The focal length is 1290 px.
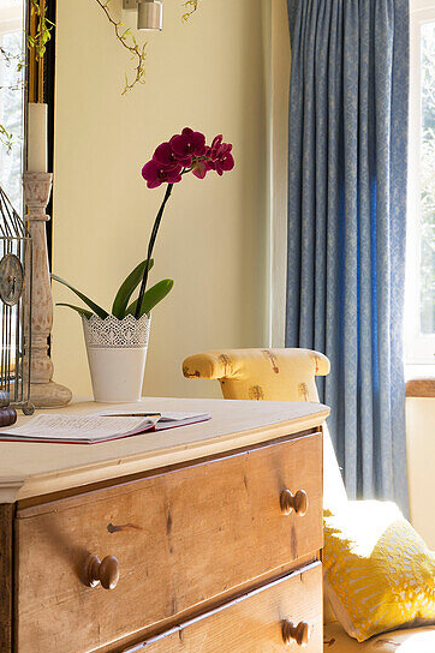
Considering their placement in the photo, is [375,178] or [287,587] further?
[375,178]

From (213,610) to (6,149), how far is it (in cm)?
113

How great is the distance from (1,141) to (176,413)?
2.60ft

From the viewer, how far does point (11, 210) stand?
2555mm

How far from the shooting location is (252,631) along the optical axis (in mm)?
2267

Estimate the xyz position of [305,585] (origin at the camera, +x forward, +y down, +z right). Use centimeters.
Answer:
(252, 50, 17)

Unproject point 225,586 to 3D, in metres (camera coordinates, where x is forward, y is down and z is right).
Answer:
(2.16, 0.43, 0.01)

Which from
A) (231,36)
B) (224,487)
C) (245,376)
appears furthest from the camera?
(231,36)

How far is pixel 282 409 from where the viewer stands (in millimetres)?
2507

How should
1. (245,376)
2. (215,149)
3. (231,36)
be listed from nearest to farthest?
(215,149)
(245,376)
(231,36)

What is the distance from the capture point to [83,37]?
10.3ft

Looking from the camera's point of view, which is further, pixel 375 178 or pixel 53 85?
pixel 375 178

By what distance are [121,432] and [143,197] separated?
5.38 ft

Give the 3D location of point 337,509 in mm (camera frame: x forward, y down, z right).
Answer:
(3132, 439, 286)

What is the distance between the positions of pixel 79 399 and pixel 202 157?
562mm

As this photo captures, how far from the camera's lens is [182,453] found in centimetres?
196

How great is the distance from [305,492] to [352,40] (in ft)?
6.32

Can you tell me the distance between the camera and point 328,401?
4.04 metres

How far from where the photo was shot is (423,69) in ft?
14.1

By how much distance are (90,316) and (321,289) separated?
1557 millimetres

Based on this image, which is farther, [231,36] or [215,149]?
[231,36]

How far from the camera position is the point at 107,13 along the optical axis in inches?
118

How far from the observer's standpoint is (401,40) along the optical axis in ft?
13.1
